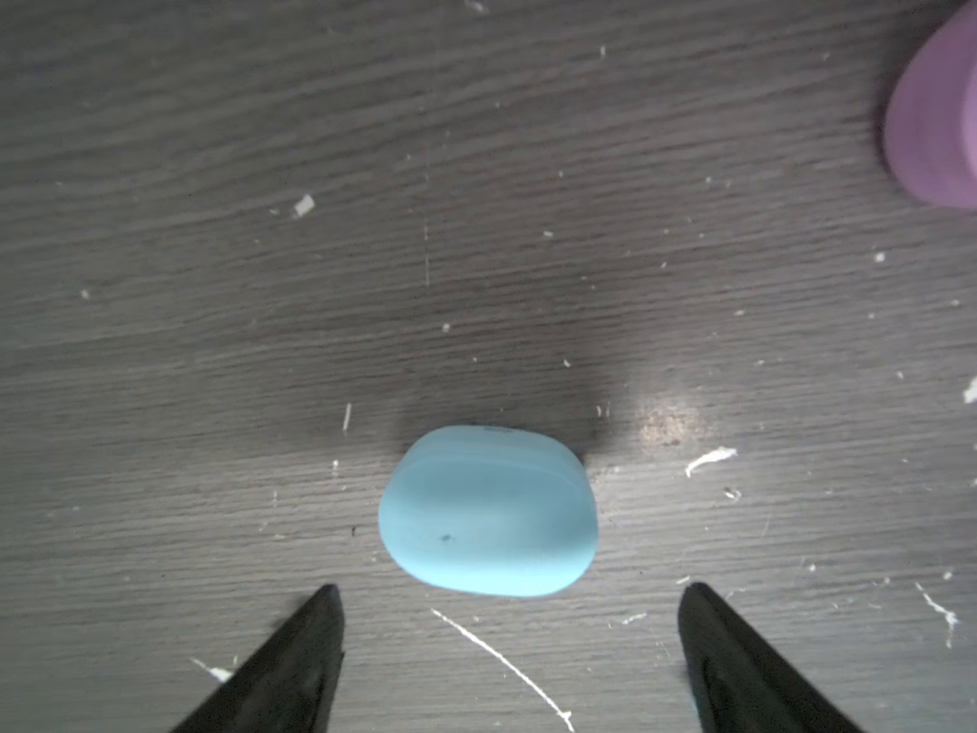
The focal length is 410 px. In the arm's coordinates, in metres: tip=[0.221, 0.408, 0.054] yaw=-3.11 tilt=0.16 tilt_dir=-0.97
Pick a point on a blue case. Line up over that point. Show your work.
Blue case: at (487, 511)
Where the gripper would land: (527, 561)
Offset right in the image ≈ -0.010 m
Offset up in the image ≈ 0.013 m
Image right, in the arm's axes = (cos(yaw), sin(yaw)) = (cos(-3.11), sin(-3.11)) = (-1.000, -0.032)
Image up, in the arm's axes = (-sin(yaw), cos(yaw)) = (0.032, -1.000)
Move = offset right · image right + offset up · image up = -0.010 · (-1.000, -0.032) + 0.013 · (0.032, -1.000) = (0.010, -0.013) m
New position = tip + move = (0.221, 0.408) + (0.010, -0.013) = (0.231, 0.395) m
Length of the move = √(0.010² + (-0.013)²) = 0.016 m
Lined up before the move (within 0.02 m)? 0.016 < 0.02, so yes
